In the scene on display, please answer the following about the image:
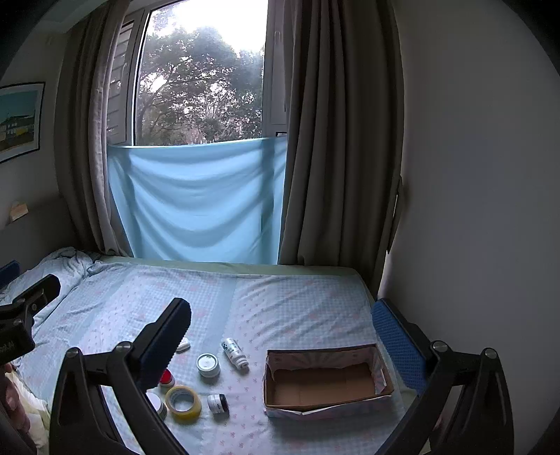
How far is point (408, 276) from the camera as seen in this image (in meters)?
0.804

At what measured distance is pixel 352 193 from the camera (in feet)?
3.114

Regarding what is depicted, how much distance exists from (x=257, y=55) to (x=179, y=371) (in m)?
1.509

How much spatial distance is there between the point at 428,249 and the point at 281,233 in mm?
677

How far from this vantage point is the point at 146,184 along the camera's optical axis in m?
1.118

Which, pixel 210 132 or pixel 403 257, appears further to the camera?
pixel 210 132

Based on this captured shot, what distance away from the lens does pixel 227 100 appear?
99.7 centimetres

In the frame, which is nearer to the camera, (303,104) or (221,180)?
(303,104)

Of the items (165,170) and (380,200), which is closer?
(380,200)

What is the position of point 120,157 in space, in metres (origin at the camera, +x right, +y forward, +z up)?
(-1.034, 1.038, 0.529)

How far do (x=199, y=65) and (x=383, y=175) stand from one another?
1208 millimetres

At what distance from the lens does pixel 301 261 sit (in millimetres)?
1111

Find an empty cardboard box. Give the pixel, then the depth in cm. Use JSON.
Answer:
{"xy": [326, 382], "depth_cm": 49.9}

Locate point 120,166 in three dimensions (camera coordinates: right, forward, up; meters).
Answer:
(-1.039, 1.061, 0.472)

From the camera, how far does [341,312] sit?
76.1cm

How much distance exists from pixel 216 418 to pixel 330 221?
0.925 m

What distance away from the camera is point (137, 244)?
4.166ft

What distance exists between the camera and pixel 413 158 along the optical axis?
74.4 cm
